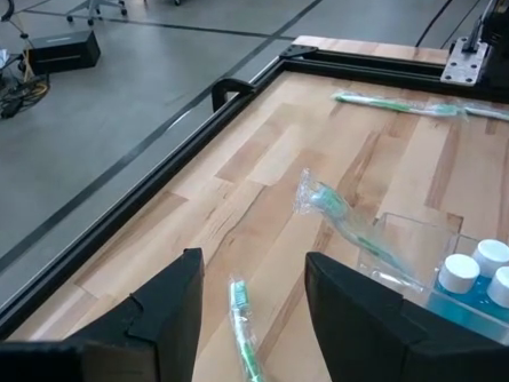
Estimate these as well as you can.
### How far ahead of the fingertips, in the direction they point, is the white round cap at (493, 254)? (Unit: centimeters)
14.4 cm in the pointing direction.

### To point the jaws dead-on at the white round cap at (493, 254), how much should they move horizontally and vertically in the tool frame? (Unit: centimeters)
Shift 18.9 cm right and 7.3 cm down.

